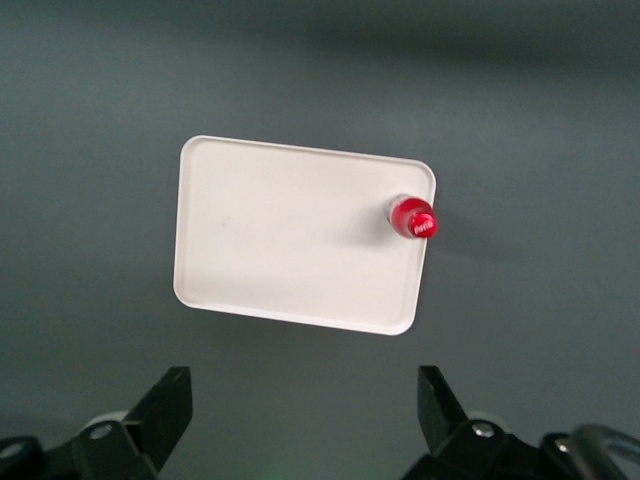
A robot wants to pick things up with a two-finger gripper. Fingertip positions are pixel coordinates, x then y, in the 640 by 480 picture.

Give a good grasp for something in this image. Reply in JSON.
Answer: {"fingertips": [[383, 222], [449, 218]]}

